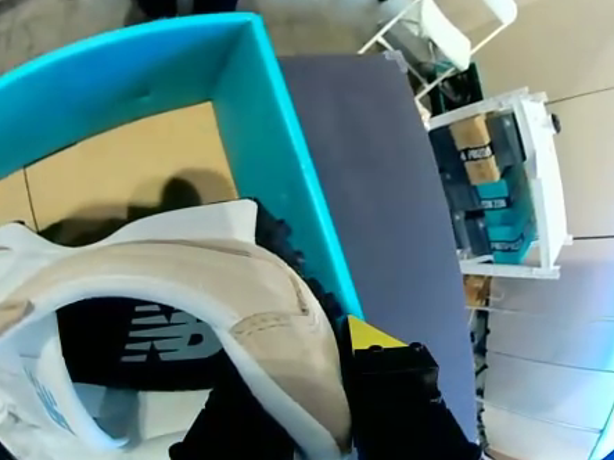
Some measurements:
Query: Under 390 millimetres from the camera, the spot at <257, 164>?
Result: Yep
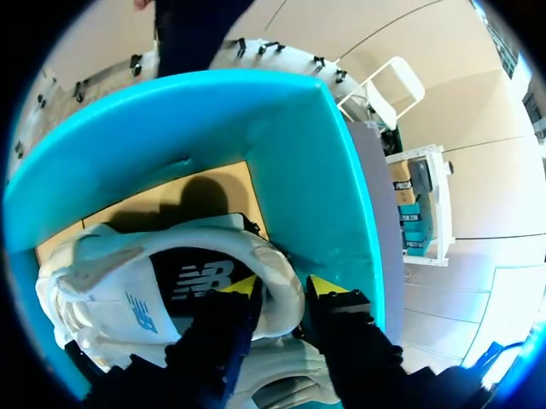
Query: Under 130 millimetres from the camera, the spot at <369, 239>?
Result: Yep
